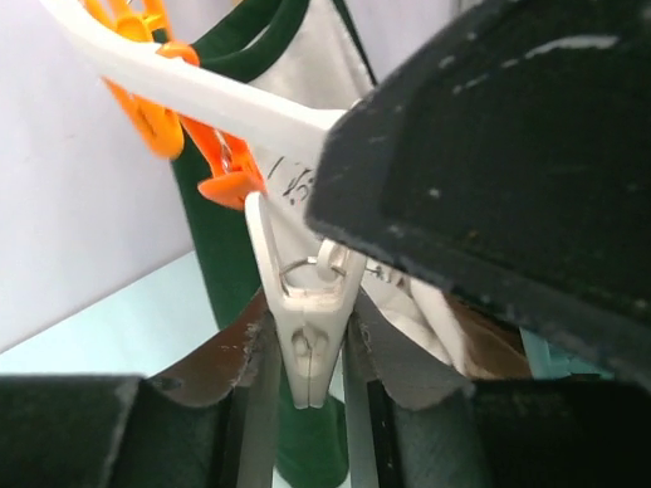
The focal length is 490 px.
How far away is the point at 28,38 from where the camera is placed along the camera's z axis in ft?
1.396

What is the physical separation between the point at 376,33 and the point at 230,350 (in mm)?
630

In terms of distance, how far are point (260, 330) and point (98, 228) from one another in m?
0.540

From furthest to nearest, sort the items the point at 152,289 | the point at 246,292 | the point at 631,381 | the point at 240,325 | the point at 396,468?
the point at 152,289 > the point at 246,292 > the point at 240,325 > the point at 396,468 > the point at 631,381

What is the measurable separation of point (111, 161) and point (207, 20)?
18.7 centimetres

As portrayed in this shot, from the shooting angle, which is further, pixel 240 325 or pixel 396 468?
pixel 240 325

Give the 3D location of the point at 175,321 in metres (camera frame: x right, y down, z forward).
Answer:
(-0.188, 0.095, 0.606)

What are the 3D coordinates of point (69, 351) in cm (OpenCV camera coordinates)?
(-31.6, 13.2, 59.8)

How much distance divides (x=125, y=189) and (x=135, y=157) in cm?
4.1

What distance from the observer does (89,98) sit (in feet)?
1.598

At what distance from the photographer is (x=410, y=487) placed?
65 mm

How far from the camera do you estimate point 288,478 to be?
443 mm

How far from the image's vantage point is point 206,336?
587 mm

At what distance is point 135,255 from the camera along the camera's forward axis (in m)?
0.632

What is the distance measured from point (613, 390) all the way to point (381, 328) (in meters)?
0.069

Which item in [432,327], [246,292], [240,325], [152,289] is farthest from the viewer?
[152,289]

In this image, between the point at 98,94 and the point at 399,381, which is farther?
the point at 98,94

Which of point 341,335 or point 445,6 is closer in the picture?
point 341,335

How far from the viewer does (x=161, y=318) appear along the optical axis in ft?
2.009

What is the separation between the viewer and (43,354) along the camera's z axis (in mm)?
601

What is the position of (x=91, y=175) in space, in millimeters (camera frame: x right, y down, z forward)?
(-261, -76, 535)

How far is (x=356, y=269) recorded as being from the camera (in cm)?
12.3
